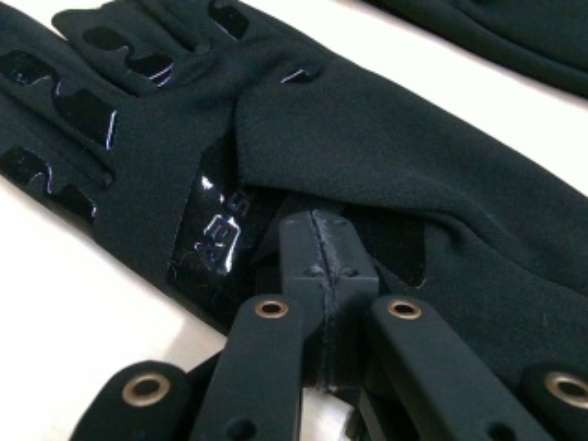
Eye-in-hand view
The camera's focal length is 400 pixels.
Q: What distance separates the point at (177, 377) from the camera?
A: around 0.057 meters
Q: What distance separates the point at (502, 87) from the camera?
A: around 0.163 meters
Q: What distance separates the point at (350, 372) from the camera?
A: around 0.079 meters
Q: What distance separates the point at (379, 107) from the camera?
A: around 0.129 meters
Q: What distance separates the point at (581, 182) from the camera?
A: around 0.152 meters
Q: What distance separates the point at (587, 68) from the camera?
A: around 0.170 meters
